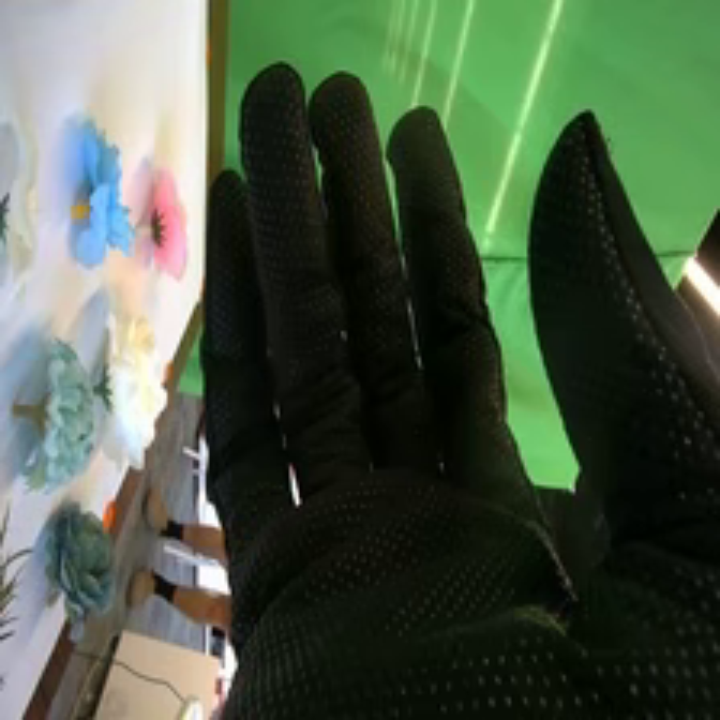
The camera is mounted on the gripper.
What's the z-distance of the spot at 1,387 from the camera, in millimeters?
206
